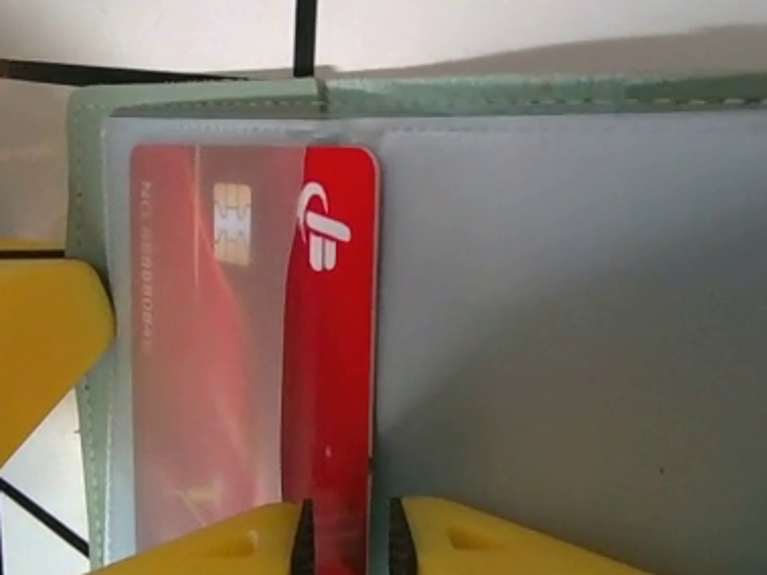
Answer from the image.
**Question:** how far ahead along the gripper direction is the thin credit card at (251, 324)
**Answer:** 2.3cm

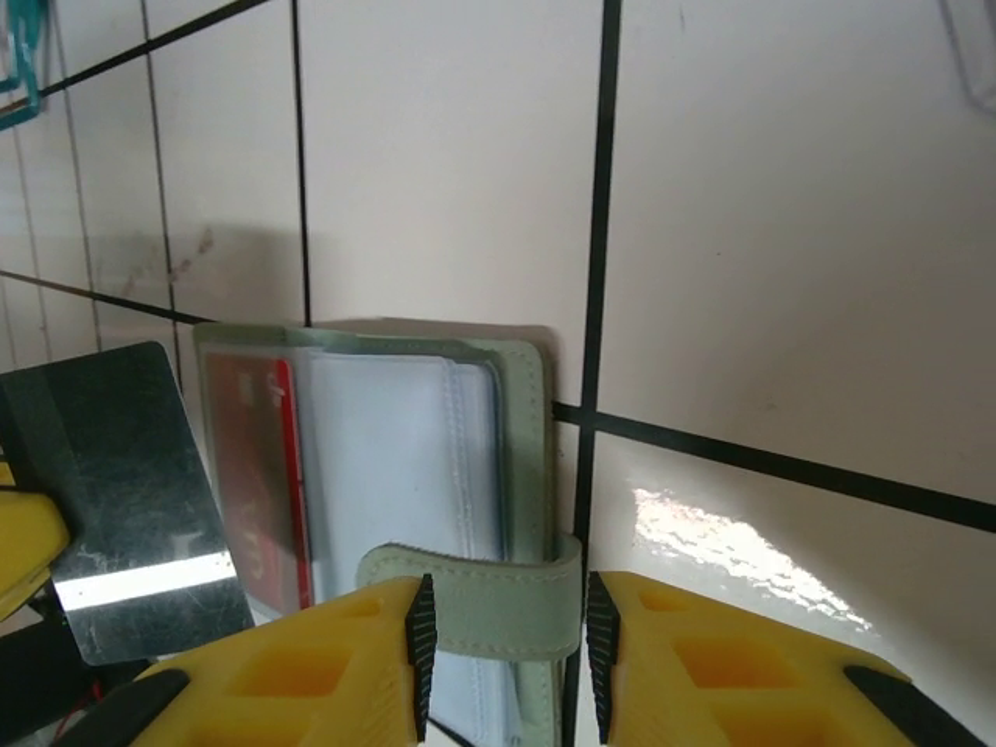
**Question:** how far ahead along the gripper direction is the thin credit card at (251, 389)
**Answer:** 10.4cm

